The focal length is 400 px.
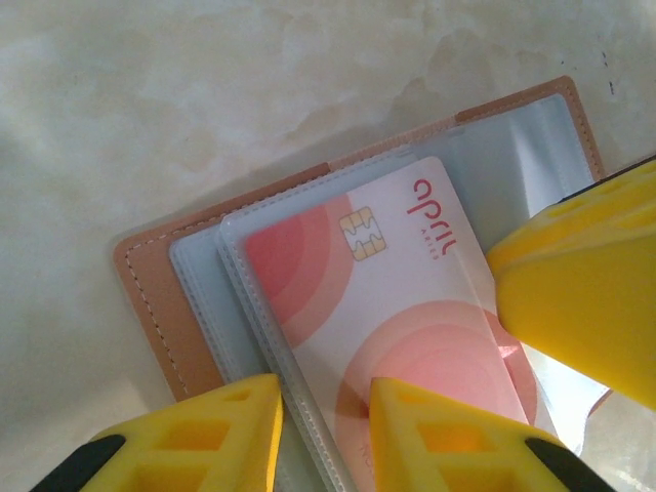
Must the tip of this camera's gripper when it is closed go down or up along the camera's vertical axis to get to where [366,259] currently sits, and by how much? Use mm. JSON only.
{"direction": "up", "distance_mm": 32}

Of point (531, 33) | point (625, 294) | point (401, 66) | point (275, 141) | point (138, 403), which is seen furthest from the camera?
point (531, 33)

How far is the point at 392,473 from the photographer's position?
2.72 inches

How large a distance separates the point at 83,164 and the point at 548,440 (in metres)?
0.108

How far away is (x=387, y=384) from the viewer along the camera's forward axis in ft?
0.277

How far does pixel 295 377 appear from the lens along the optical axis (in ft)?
0.311

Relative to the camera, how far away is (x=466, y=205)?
0.375 ft

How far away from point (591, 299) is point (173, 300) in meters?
0.087

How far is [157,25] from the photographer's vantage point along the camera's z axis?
4.09 inches

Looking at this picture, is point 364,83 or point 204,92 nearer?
point 204,92

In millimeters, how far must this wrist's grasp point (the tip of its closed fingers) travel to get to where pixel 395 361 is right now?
19

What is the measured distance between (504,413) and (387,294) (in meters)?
0.043

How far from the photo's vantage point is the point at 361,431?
9.6 cm

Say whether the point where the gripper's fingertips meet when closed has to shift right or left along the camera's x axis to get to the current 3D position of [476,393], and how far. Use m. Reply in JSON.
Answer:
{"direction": "right", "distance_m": 0.038}

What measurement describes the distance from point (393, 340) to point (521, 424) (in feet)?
0.117

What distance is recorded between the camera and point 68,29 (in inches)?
3.75

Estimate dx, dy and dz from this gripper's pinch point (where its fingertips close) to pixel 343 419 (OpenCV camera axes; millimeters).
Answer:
(5, 6, 1)

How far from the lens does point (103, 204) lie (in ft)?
0.306

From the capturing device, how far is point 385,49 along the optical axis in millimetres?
134

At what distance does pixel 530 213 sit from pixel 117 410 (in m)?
0.124

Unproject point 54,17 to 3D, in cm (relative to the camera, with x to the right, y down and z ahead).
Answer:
(-6.3, -5.5, 9.4)

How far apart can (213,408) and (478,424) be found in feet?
0.154

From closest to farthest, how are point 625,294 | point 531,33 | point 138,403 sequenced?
1. point 625,294
2. point 138,403
3. point 531,33

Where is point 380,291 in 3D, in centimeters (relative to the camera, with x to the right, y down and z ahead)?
(1.5, 1.0, 9.9)

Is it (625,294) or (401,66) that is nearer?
(625,294)

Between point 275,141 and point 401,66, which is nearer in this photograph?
point 275,141

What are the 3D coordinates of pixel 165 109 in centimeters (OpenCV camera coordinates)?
(-4.0, -3.6, 10.2)
